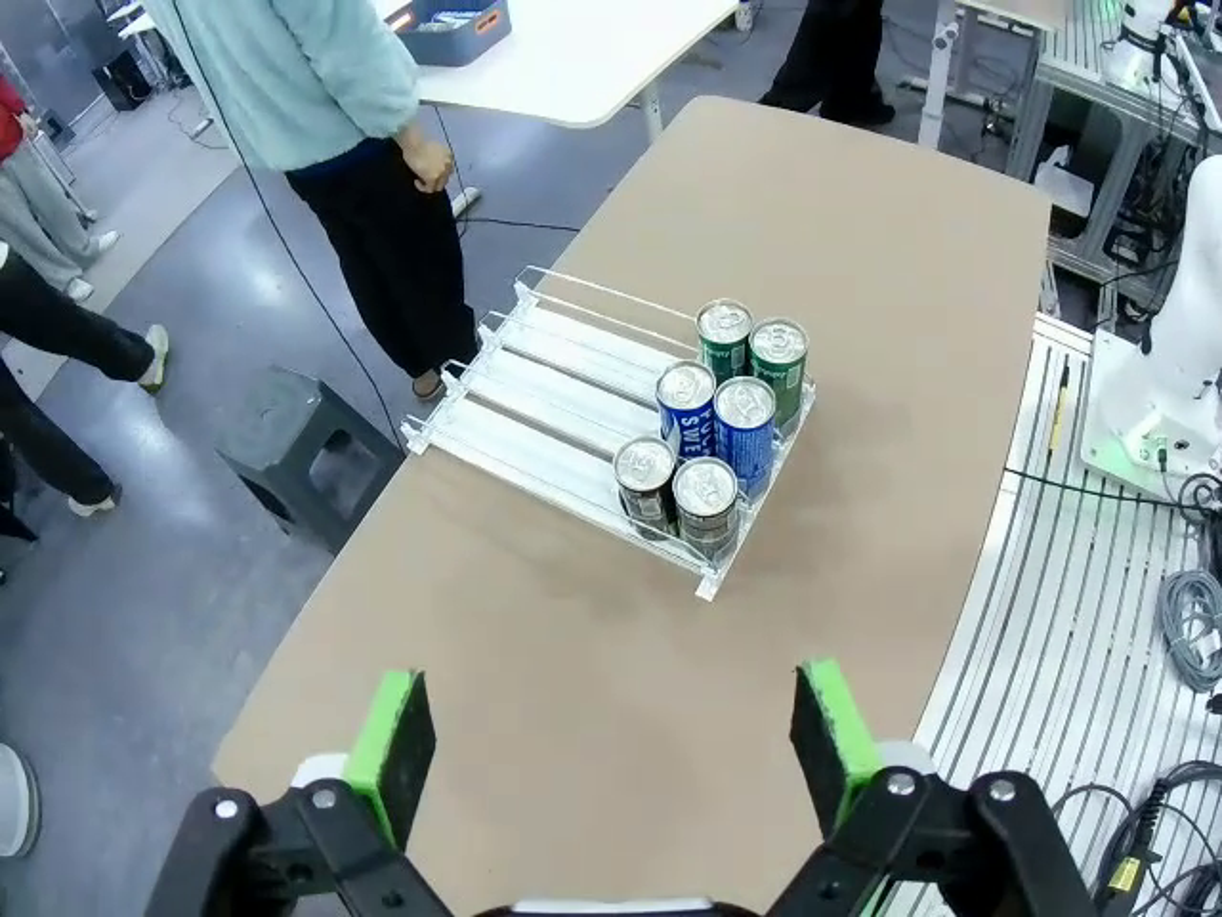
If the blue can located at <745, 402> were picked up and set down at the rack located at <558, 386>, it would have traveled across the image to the left.
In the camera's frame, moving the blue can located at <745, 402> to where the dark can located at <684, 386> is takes 49mm left, 14mm up and 18mm forward.
